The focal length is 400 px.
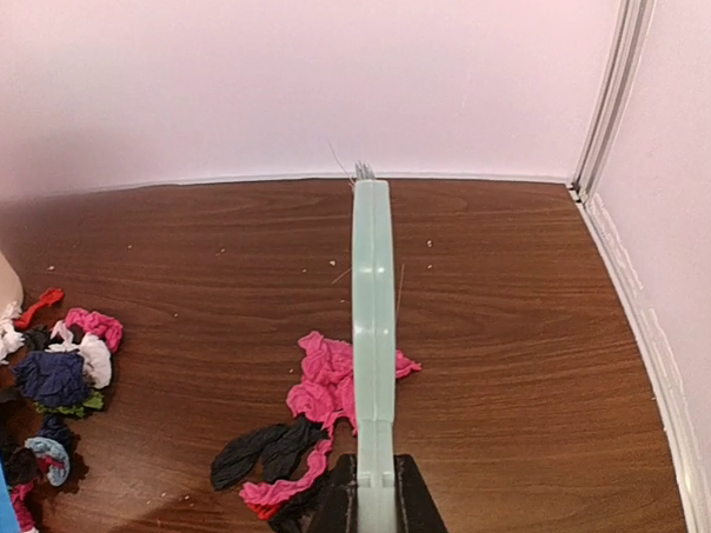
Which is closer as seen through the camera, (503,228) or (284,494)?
(284,494)

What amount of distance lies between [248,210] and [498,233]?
12.63 inches

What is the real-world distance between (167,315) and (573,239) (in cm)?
48.8

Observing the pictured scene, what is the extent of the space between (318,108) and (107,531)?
0.532 metres

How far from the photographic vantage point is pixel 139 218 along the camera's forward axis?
1.707 feet

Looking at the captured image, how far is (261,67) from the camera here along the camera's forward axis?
46.2 cm

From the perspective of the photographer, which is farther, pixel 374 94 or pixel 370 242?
pixel 374 94

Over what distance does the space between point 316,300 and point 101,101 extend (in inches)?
17.96

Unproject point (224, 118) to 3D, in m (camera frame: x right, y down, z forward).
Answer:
(-0.186, -0.207, 0.515)

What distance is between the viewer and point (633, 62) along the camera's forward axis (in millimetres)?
379

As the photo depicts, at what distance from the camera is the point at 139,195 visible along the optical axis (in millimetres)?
559

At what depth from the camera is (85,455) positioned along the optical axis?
0.289 metres

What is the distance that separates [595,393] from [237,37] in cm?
56.6

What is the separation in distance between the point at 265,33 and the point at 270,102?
9.7 centimetres

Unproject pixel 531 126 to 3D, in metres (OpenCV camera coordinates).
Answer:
(0.245, -0.196, 0.497)

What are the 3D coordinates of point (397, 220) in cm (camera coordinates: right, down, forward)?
(5.1, -5.6, 48.4)

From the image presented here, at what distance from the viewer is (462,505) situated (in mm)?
263

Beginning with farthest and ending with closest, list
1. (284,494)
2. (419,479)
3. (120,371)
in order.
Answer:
(120,371) → (284,494) → (419,479)

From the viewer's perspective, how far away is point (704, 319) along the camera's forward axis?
29.3 cm

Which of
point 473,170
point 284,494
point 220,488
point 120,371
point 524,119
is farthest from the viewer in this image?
point 473,170

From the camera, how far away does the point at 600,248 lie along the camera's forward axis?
438mm

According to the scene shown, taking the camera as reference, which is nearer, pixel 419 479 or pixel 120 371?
pixel 419 479

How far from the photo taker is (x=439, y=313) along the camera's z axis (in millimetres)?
388
